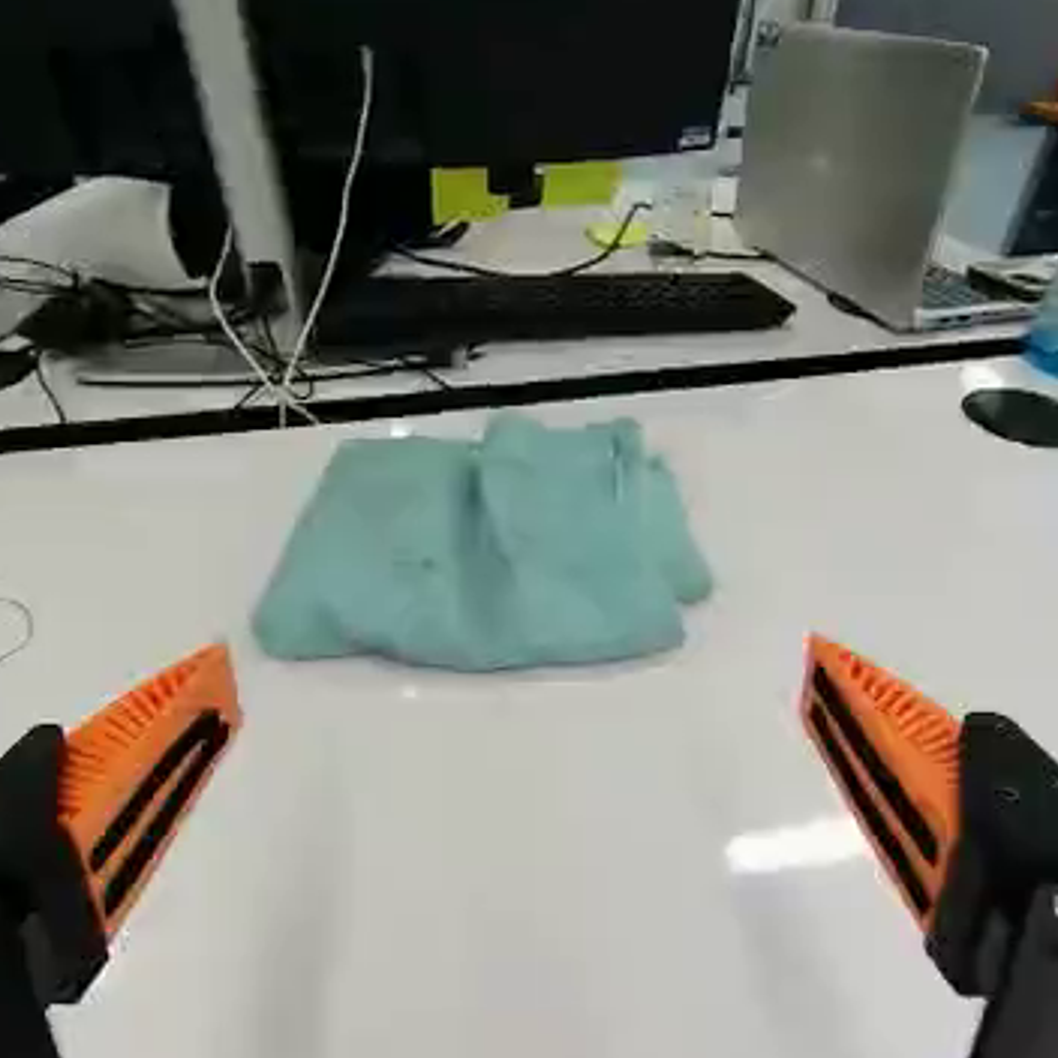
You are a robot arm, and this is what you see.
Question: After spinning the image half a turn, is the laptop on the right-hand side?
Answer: no

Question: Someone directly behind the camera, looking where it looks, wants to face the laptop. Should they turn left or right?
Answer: right

